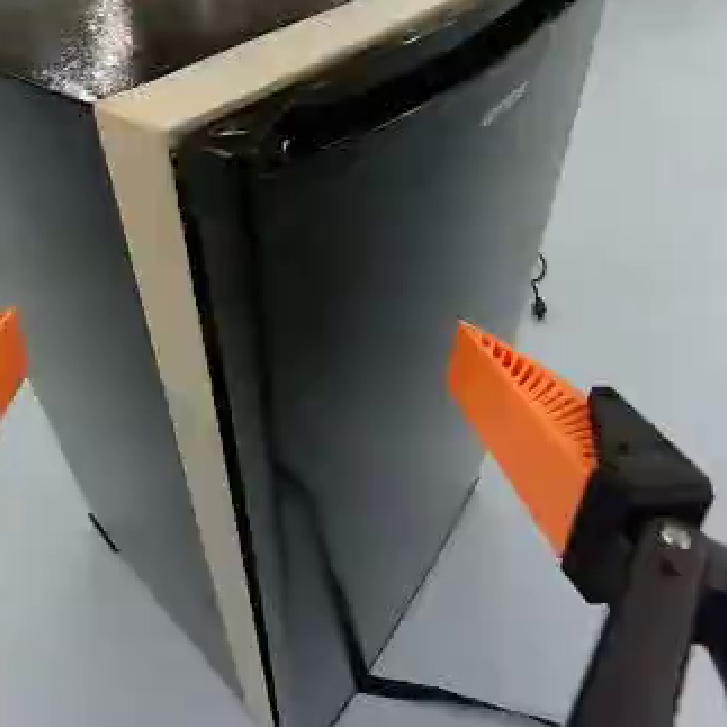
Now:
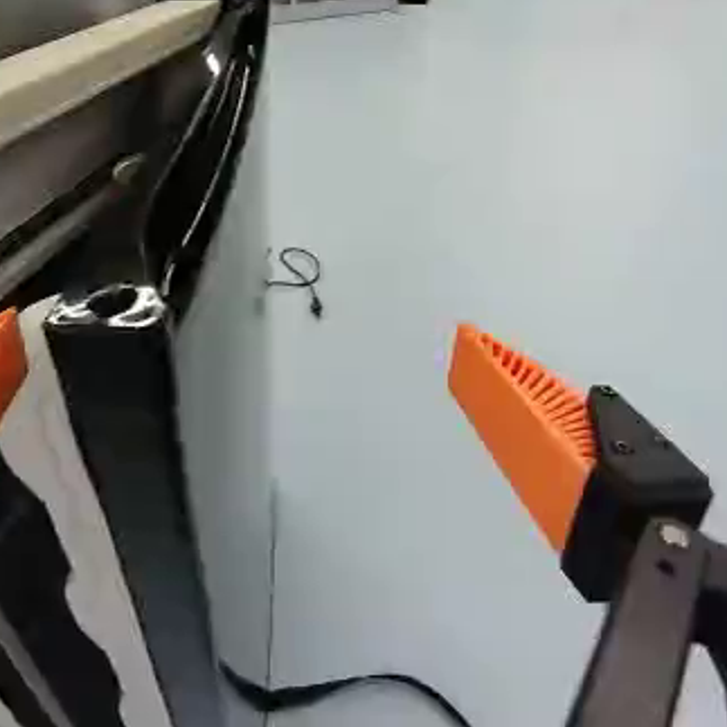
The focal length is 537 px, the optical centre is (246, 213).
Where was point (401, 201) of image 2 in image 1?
[657, 207]
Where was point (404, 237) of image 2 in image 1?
[657, 249]
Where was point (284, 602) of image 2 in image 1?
[478, 602]
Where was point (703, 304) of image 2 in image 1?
out of view
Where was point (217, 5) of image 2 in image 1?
out of view
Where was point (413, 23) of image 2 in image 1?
out of view
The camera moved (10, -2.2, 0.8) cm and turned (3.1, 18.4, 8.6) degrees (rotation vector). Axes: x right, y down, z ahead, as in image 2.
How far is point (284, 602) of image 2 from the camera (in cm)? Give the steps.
Same point in image 1: (478, 602)
Lens distortion: small
Without the rotation = (478, 602) rotated by (-3.1, -18.4, -8.6) degrees = (351, 583)
Shift in x = 351 - 284 = 67 px
Pixels from centre = 351 - 246 = 105 px
Depth = (focal length * move right - pixels from centre * move ahead) / shift = (537 * 10 - 105 * 0.8) / 67 = (5370 - 84) / 67 = 5286 / 67 = 78.9 cm
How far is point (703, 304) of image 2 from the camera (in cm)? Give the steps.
Same point in image 1: out of view, so can't triangulate
Depth: about 131.4 cm
